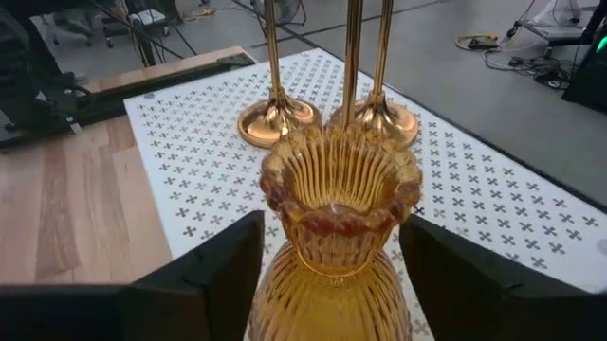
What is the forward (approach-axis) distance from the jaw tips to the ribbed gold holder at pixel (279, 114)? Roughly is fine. roughly 13 centimetres
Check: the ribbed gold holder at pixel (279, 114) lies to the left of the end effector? yep
